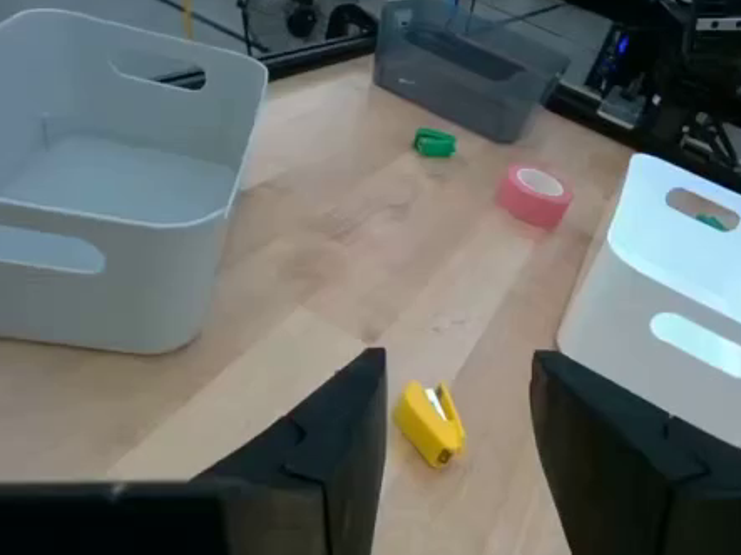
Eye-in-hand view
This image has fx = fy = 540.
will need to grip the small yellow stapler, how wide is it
I'd put it at 0.026 m.
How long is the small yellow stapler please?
It's 0.039 m long.
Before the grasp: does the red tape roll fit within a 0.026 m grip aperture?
No.
